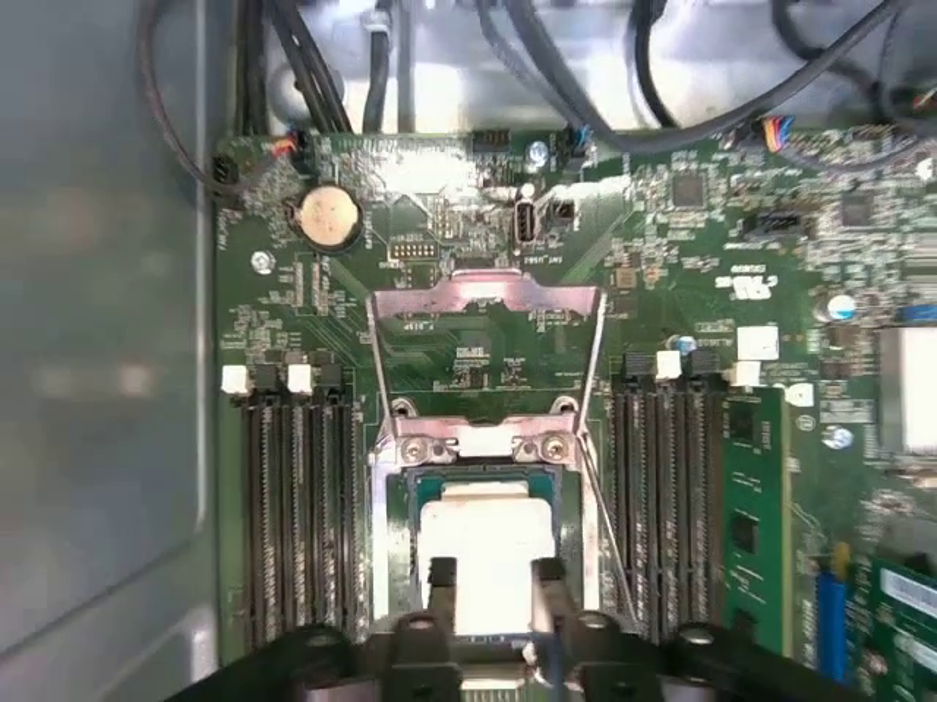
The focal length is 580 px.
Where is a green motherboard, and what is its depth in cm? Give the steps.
Location: (681, 307)
Edge pixels: (222, 395), (878, 399)
Apparent span = sqrt((878 - 222)^2 + (399 - 395)^2) = 656 px
Physical span: about 21.9 cm
Depth = focal length * physical span / apparent span = 580 * 21.9 / 656 = 19.4 cm
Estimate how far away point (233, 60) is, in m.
0.214
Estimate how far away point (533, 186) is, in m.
0.199
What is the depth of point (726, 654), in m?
0.098
